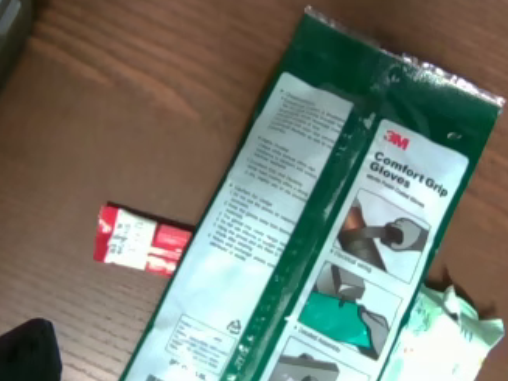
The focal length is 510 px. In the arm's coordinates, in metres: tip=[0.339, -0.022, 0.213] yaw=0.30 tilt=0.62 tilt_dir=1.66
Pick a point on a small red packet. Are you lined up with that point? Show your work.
Small red packet: at (143, 240)
Where the gripper would land if lowered straight down: (230, 281)
Gap right in the image ≈ -0.051 m
Gap up in the image ≈ 0.023 m
Image right, in the arm's axes = (cos(yaw), sin(yaw)) = (cos(0.30), sin(0.30)) = (0.955, 0.296)
Image up, in the arm's axes = (-sin(yaw), cos(yaw)) = (-0.296, 0.955)
Move = gap right × image right + gap up × image up = -0.051 × (0.955, 0.296) + 0.023 × (-0.296, 0.955) = (-0.056, 0.007) m
New position = tip + move = (0.339, -0.022) + (-0.056, 0.007) = (0.283, -0.015) m
Distance to move = √((-0.056)² + 0.007²) = 0.056 m
Lined up (within 0.02 m)? 0.056 ≥ 0.02, so no
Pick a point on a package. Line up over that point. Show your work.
Package: at (254, 372)
Where the gripper would land if lowered straight down: (230, 281)
Gap right in the image ≈ 0.015 m
Gap up in the image ≈ -0.050 m
Image right, in the arm's axes = (cos(yaw), sin(yaw)) = (cos(0.30), sin(0.30)) = (0.955, 0.296)
Image up, in the arm's axes = (-sin(yaw), cos(yaw)) = (-0.296, 0.955)
Move = gap right × image right + gap up × image up = 0.015 × (0.955, 0.296) + (-0.050) × (-0.296, 0.955) = (0.029, -0.043) m
New position = tip + move = (0.339, -0.022) + (0.029, -0.043) = (0.368, -0.065) m
Distance to move = √(0.029² + (-0.043)²) = 0.052 m
Lined up to begin with (within 0.02 m)? 0.052 ≥ 0.02, so no
